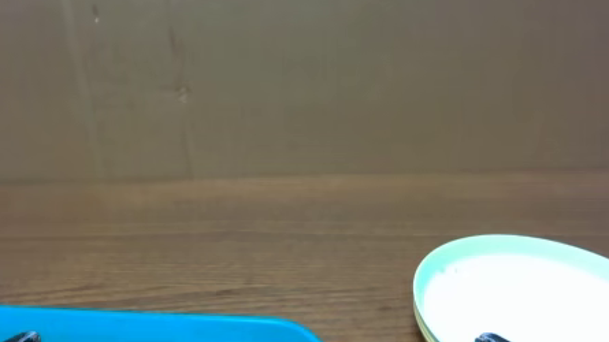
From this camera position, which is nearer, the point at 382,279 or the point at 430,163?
the point at 382,279

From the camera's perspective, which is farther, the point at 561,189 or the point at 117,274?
the point at 561,189

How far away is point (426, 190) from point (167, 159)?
357mm

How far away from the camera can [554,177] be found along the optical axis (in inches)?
23.84

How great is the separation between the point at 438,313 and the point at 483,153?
12.82 inches

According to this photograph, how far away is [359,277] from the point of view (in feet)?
1.36

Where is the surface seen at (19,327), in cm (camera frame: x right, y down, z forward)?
(-24.0, 13.2, 34.2)

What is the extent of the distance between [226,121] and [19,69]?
297mm

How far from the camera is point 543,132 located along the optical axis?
60.9cm

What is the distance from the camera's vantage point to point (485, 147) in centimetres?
61.8

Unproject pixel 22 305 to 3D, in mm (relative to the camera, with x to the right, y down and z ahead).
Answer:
(-261, 125, 378)

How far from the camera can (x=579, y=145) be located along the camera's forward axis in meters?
0.61

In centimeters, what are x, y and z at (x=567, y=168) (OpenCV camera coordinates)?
(34.5, -0.1, 62.7)

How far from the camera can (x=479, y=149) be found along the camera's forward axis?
2.031 ft

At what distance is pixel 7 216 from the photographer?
0.54 m

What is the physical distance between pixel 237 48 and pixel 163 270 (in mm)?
299

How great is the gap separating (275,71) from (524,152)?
0.34 metres

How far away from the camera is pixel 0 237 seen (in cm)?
49.1

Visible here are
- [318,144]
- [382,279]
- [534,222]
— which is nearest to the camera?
[382,279]

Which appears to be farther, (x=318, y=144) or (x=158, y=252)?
(x=318, y=144)

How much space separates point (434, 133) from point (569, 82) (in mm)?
166

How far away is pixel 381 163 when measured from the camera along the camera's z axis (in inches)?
24.71

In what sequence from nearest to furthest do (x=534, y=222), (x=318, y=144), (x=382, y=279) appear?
(x=382, y=279) < (x=534, y=222) < (x=318, y=144)
